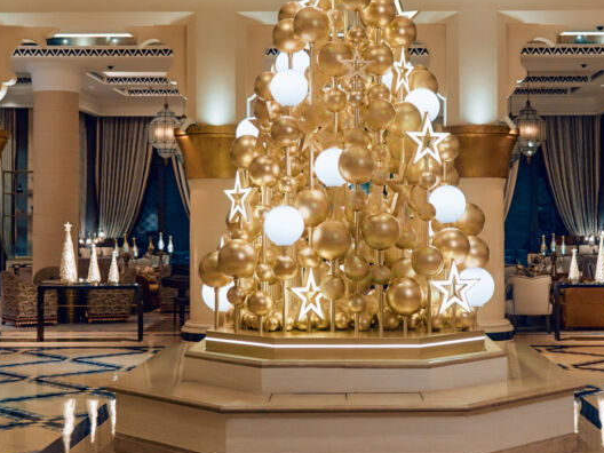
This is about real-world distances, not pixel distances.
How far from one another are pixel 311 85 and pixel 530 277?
6876 mm

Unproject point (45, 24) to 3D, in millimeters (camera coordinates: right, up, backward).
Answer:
(-2653, 2091, -10096)

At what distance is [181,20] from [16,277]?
158 inches

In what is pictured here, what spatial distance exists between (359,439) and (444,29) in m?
6.28

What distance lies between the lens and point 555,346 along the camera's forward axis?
32.4ft

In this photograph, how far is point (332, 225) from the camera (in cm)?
506

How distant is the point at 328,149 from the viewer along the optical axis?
5188 millimetres

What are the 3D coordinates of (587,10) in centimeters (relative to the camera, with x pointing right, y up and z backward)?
(288, 217, -961)

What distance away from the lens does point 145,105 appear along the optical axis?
19.3 meters

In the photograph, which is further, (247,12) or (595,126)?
(595,126)

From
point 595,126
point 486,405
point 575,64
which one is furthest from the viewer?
point 595,126

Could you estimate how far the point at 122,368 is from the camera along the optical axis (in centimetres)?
840

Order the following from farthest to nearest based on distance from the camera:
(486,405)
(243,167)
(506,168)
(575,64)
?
(575,64) → (506,168) → (243,167) → (486,405)

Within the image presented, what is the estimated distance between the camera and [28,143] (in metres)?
18.4

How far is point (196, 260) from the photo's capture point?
1023 cm

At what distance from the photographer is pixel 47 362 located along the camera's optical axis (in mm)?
8923

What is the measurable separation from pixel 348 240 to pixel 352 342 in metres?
0.53

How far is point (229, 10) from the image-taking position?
9.75 metres

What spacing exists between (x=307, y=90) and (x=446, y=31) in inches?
191

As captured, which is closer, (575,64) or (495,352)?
(495,352)

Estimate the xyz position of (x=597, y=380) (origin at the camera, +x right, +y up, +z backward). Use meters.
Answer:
(2.33, -1.21, -7.62)

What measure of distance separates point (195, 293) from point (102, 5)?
3080 mm

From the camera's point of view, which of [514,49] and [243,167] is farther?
[514,49]
